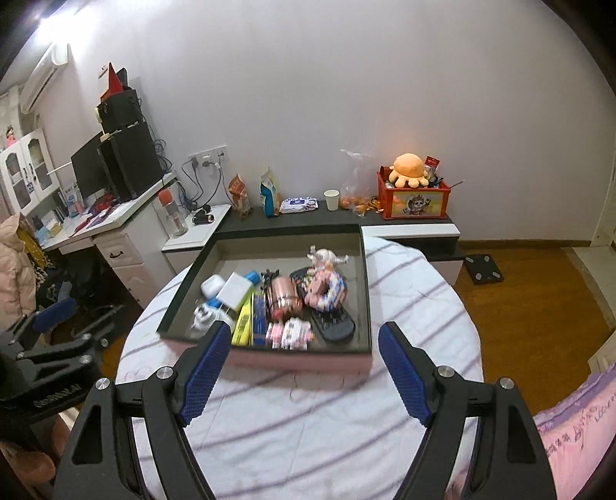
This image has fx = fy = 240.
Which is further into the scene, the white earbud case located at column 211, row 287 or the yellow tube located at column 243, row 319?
white earbud case
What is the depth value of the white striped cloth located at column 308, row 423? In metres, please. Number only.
0.221
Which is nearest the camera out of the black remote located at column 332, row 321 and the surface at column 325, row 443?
surface at column 325, row 443
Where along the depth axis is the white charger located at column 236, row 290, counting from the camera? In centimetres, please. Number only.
34.5
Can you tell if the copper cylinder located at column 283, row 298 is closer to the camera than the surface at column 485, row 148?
Yes.
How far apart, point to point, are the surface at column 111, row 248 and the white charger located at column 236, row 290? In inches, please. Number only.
40.3
